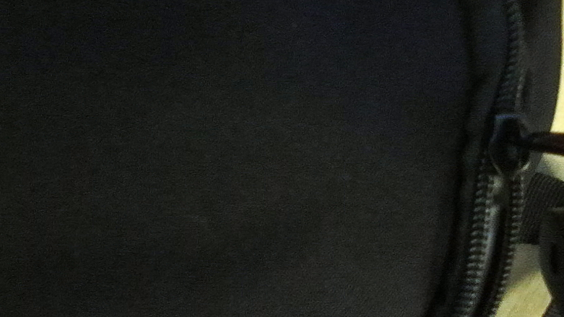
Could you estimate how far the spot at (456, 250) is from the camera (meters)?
About 0.184 m.
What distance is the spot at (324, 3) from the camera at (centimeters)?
About 18.1 cm.
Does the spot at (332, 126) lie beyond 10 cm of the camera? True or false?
True.
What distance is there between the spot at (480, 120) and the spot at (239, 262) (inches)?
About 2.7 in.
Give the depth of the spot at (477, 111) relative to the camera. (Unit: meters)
About 0.178 m.
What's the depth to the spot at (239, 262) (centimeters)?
About 18.7 cm.
